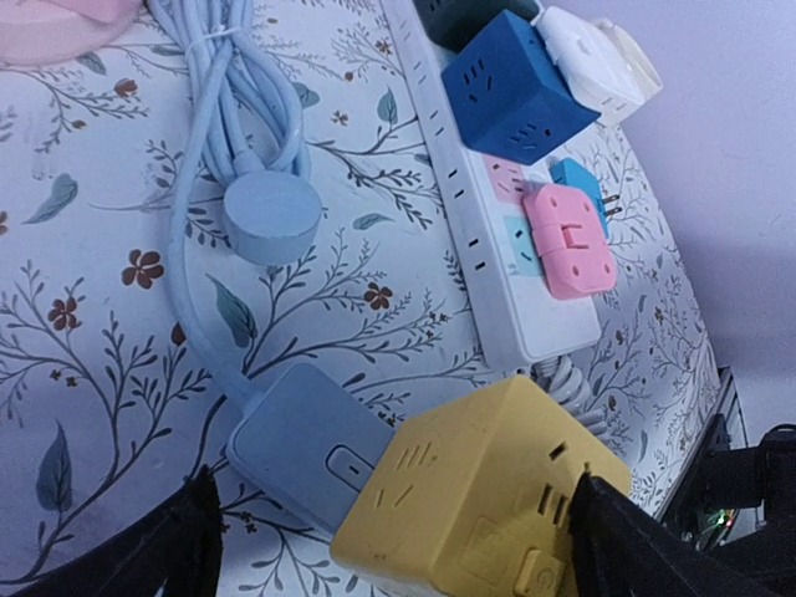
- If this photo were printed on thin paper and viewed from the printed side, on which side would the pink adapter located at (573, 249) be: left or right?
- right
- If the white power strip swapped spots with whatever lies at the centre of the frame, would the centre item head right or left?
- right
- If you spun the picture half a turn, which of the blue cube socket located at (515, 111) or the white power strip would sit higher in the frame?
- the white power strip
